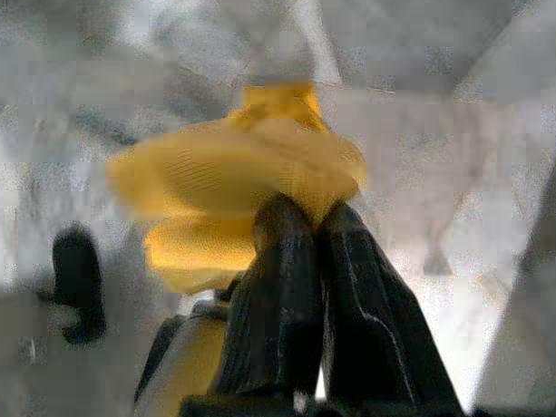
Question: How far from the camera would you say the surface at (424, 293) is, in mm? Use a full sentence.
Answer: The surface at (424, 293) has a depth from the camera of 697 millimetres.

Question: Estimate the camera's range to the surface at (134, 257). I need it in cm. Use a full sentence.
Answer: The surface at (134, 257) sits 63.2 centimetres from the camera.

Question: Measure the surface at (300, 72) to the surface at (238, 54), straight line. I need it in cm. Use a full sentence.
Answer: The vector from the surface at (300, 72) to the surface at (238, 54) has a length of 11.5 centimetres.

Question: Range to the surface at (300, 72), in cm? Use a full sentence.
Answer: From the viewpoint of this photo, the surface at (300, 72) is 65.1 centimetres away.

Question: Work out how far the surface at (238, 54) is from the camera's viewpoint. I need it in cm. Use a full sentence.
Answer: The surface at (238, 54) has a depth from the camera of 64.5 centimetres.

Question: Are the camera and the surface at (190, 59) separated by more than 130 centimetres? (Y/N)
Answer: N.

